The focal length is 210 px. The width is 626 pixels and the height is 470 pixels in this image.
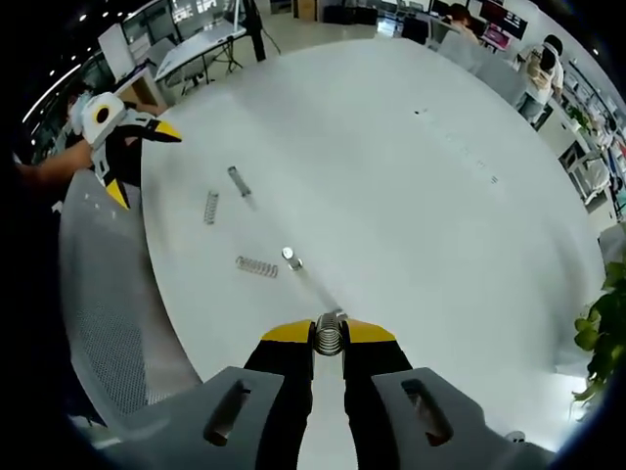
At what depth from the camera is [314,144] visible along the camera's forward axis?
323 mm

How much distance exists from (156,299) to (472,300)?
0.480 meters

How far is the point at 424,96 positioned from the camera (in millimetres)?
395

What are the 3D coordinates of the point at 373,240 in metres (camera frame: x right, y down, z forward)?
(0.065, 0.012, 0.259)

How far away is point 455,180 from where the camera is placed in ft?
0.968

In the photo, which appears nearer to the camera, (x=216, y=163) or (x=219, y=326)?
(x=219, y=326)

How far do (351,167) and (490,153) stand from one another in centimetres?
34.3

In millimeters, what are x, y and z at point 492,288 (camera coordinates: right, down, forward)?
(256, 86, 225)

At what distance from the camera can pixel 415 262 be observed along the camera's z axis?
24.6 cm

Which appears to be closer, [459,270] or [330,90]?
[459,270]

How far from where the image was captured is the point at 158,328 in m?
0.220

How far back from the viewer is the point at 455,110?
381 mm

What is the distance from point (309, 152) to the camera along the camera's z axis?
0.316m

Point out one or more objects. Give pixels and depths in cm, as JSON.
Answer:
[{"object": "loose spring", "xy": [255, 266], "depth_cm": 24.9}, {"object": "held spring", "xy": [329, 336], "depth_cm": 10.4}]

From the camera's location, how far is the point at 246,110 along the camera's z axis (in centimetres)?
37.3

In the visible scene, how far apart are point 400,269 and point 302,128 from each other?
282 mm

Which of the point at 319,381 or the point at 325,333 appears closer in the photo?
the point at 325,333

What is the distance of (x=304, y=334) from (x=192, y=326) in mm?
223
